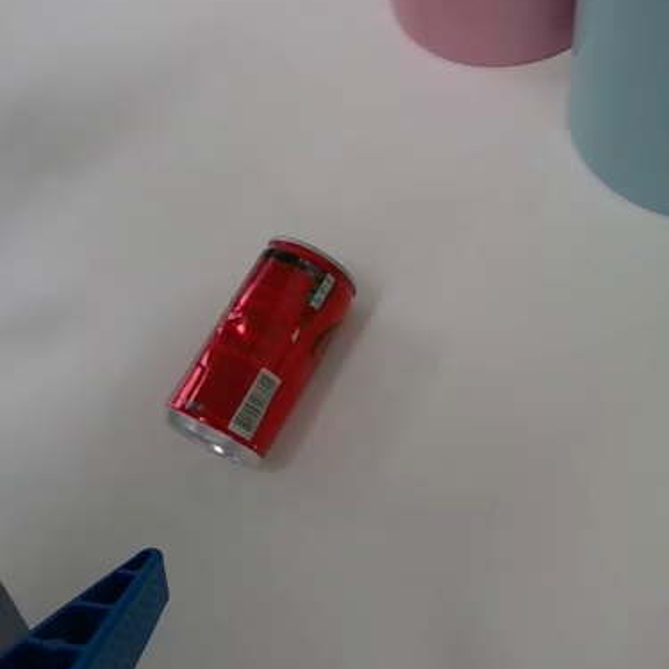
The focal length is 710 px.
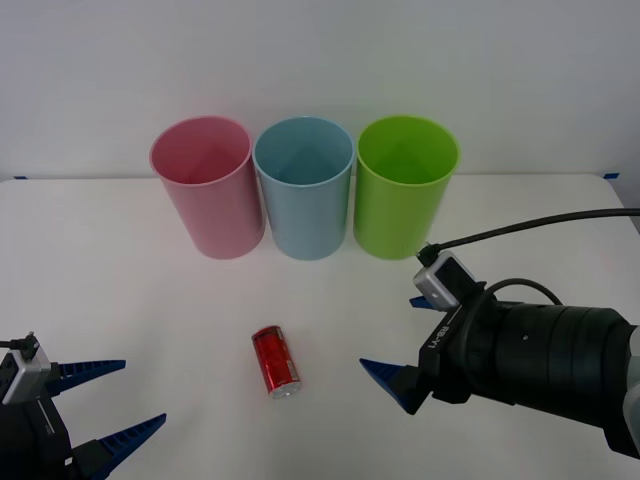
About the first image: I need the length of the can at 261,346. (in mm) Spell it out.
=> one hundred six millimetres
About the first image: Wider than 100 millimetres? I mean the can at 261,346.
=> no
